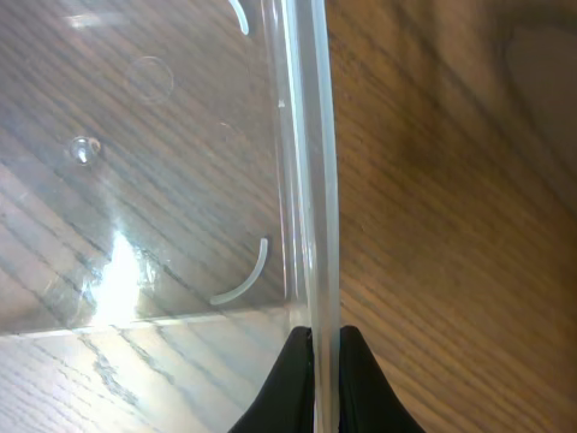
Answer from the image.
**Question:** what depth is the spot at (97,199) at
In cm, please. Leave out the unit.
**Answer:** 18.2

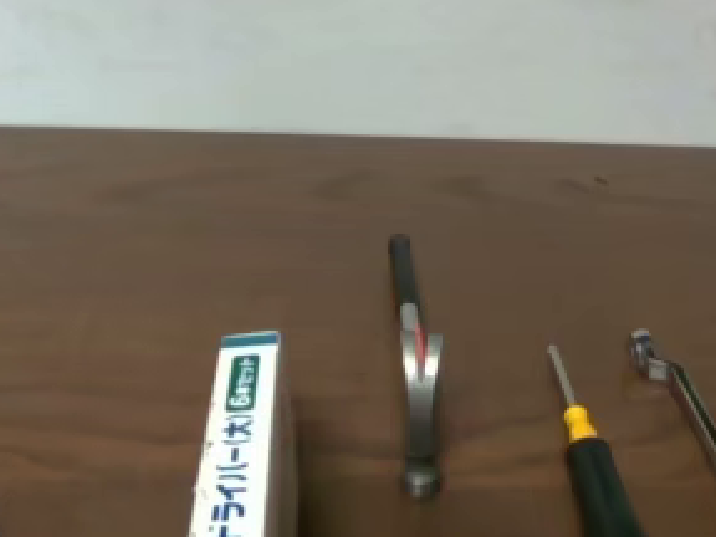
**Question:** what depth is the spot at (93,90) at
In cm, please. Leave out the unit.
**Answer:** 59.6

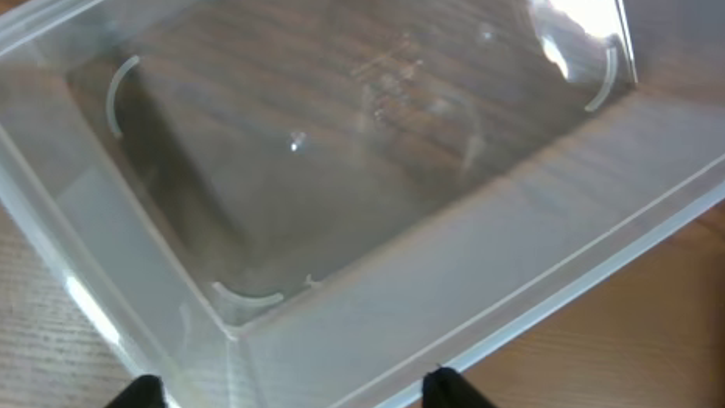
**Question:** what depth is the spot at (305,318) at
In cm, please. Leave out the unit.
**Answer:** 28.0

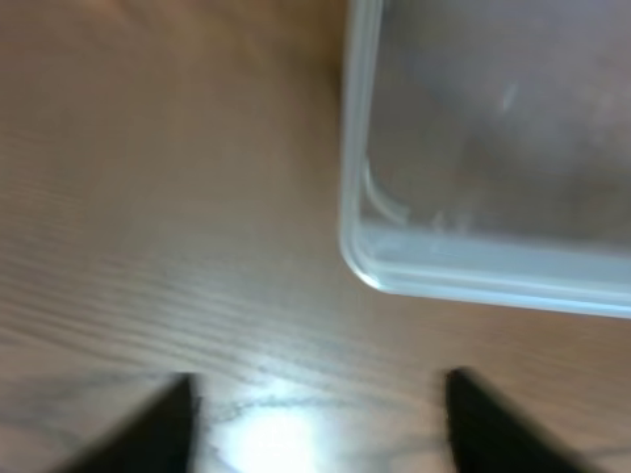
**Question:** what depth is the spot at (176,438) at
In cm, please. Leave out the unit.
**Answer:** 7.5

